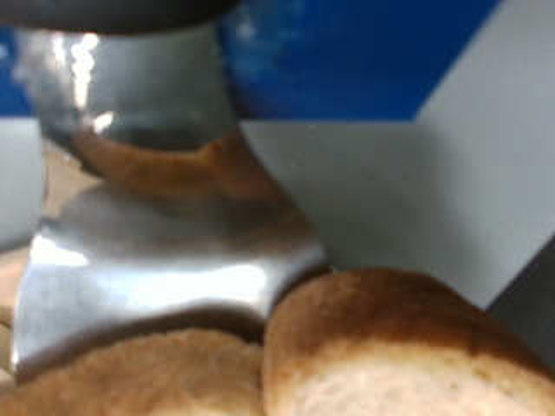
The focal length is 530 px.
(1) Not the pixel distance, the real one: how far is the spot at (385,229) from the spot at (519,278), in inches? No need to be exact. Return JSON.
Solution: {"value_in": 2}
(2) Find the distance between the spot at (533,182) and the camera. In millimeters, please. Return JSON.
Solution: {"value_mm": 166}
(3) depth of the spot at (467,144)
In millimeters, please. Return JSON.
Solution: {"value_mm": 155}
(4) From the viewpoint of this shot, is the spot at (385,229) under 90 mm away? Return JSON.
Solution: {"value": false}
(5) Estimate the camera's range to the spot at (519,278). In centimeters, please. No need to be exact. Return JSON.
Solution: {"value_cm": 18}
